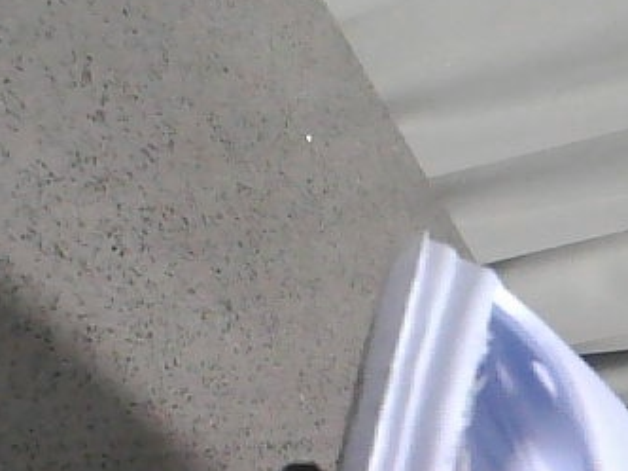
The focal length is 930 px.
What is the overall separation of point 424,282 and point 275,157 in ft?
1.28

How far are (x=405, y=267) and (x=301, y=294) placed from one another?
1.271 feet

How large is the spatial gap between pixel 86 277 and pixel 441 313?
25.4cm

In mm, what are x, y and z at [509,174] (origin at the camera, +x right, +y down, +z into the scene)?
(156, -48, 734)

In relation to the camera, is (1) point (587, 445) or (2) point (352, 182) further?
(2) point (352, 182)

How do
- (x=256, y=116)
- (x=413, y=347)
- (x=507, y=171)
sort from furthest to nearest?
1. (x=507, y=171)
2. (x=256, y=116)
3. (x=413, y=347)

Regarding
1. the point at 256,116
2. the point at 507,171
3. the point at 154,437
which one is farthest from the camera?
the point at 507,171

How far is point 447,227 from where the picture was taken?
744mm

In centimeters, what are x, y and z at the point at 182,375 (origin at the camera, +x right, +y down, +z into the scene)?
(-5.4, 5.8, 38.6)

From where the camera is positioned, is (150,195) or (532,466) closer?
(532,466)

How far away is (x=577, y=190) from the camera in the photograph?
2.366 feet

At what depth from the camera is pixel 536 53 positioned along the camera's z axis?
0.63 meters

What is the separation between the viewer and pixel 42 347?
1.043 feet

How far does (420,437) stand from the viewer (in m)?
0.10

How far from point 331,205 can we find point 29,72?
0.795 ft

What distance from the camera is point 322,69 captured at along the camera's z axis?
0.57 meters

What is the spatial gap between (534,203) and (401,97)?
0.493ft

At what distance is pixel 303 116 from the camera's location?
536 millimetres

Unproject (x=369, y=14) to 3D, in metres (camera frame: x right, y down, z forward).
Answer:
(0.036, -0.142, 0.604)

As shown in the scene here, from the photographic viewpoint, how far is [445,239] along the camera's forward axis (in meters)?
0.73

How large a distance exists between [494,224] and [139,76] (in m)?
0.43

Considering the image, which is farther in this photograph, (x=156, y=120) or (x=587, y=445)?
(x=156, y=120)

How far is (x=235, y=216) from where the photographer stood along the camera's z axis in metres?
0.45
